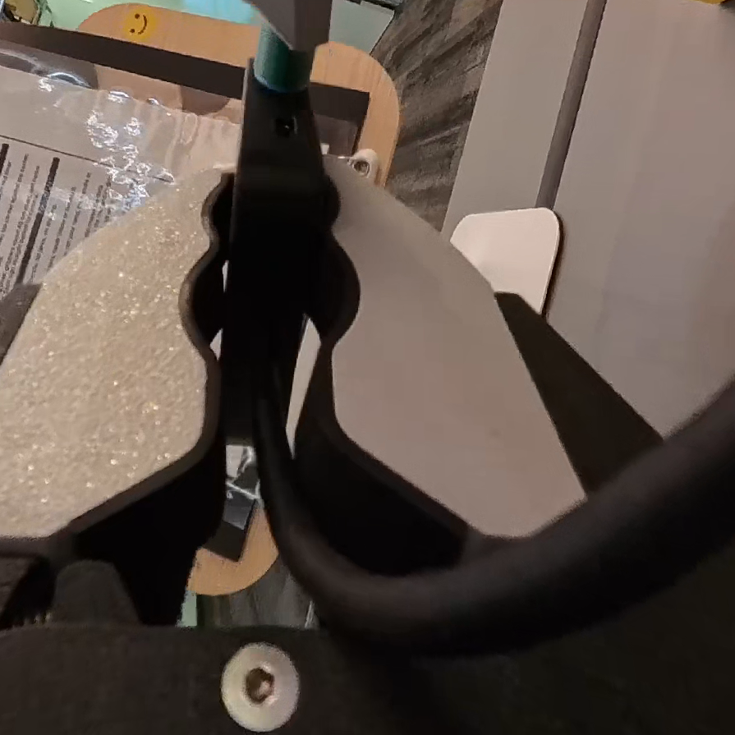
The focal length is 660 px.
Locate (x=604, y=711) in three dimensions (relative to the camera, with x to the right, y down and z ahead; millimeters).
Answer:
(16, 24, 58)

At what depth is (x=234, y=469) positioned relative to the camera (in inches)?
15.79

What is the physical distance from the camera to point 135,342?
83 mm

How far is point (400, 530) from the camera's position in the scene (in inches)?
2.88

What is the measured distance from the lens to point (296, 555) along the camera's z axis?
75 millimetres

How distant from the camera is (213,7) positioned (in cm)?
415.4

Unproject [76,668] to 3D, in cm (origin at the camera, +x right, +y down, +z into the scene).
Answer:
(-2.3, 2.2, 5.4)

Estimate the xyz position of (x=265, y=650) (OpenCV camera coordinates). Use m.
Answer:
(-0.009, 0.021, 0.057)

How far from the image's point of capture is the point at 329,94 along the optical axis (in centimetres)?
37.8

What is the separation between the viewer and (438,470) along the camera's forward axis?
0.248 feet

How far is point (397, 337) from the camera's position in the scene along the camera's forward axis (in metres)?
0.09

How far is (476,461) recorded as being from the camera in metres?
0.08
